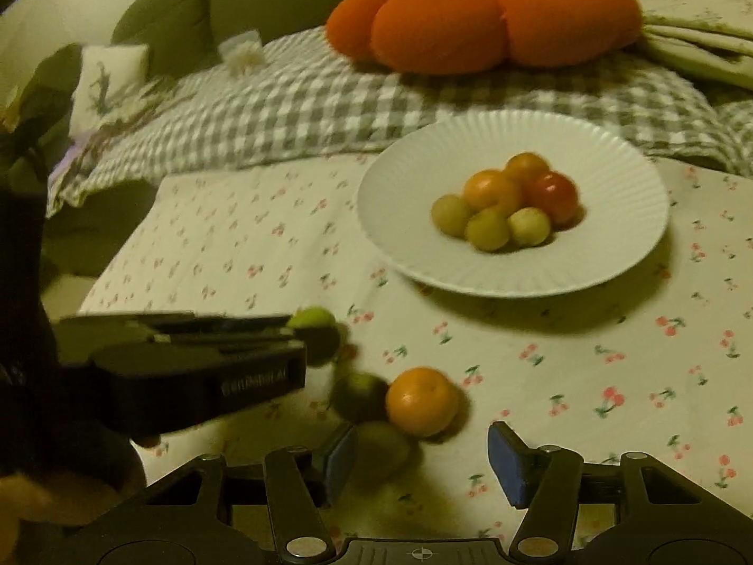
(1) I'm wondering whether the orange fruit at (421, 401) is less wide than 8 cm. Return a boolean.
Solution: true
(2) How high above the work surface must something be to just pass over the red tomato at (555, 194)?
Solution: 4.0 cm
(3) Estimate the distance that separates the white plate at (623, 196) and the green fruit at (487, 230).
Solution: 10.4 cm
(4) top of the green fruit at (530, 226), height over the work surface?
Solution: 2.7 cm
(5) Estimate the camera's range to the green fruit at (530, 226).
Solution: 23.3 cm
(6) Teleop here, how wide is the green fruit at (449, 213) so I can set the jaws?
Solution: 2.5 cm
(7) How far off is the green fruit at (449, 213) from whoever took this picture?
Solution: 24.2 cm
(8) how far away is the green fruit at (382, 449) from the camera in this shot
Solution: 18.3 cm
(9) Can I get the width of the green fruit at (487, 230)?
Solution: 2.6 cm
